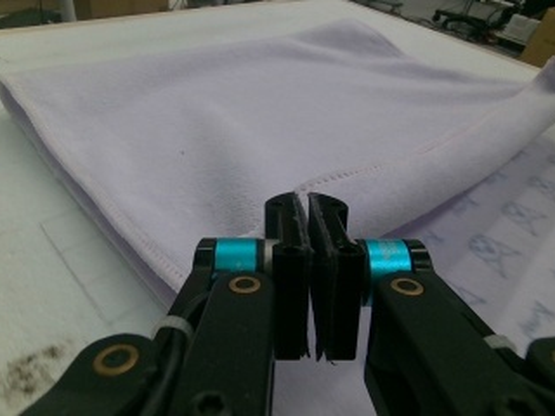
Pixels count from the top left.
Looking through the camera, the surface at (58,305) is about 152 millimetres away.
Looking through the camera, the surface at (80,271) is about 166 millimetres away.
Looking through the camera, the surface at (165,302) is about 155 millimetres away.
Looking through the camera, the surface at (141,110) is about 263 millimetres away.
Looking through the camera, the surface at (87,23) is about 397 millimetres away.
Looking through the camera, the surface at (113,92) is about 266 millimetres away.
The estimated depth of the surface at (160,169) from the camera is 221 millimetres.
The segment joining the surface at (58,305) and the surface at (160,169) has a length of 96 millimetres.
